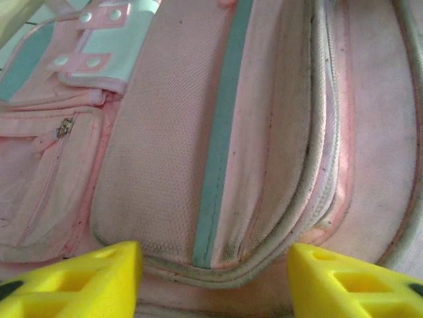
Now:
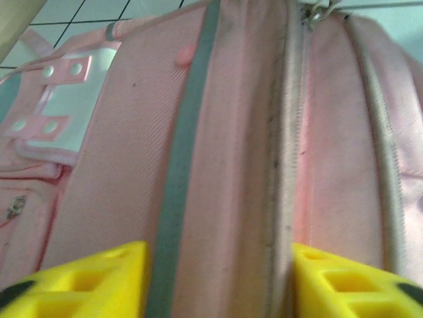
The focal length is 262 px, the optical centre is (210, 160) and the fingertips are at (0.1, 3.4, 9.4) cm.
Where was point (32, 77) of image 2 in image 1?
[65, 25]
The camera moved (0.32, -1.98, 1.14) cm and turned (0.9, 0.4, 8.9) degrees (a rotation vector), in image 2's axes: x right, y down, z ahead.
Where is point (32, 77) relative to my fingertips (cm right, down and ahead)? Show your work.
Match in image 1: (65, 25)
Lens distortion: too large to triangulate
Estimated depth ≈ 24.9 cm
Right of the camera ≈ -17.2 cm
Down from the camera ≈ -7.9 cm
From the fingertips = (right, down, depth) − fingertips = (-17.2, -7.9, 24.9) − (0.1, 3.4, 9.4) = (-17.3, -11.3, 15.5) cm
Between the fingers? no
